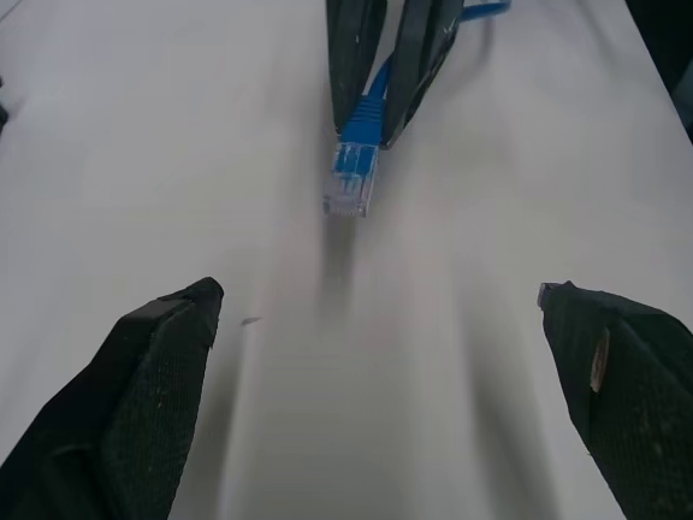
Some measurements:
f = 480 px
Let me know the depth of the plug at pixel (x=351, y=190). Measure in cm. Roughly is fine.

Estimated at 12cm.

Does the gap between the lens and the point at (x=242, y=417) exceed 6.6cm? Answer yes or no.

yes

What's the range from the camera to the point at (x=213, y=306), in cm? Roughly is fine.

About 10cm from the camera.

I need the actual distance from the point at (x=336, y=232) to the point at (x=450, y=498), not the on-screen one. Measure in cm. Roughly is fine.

approx 9cm

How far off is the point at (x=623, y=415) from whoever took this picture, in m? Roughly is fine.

Looks like 0.07m.

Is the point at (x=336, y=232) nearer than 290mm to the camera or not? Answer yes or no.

yes

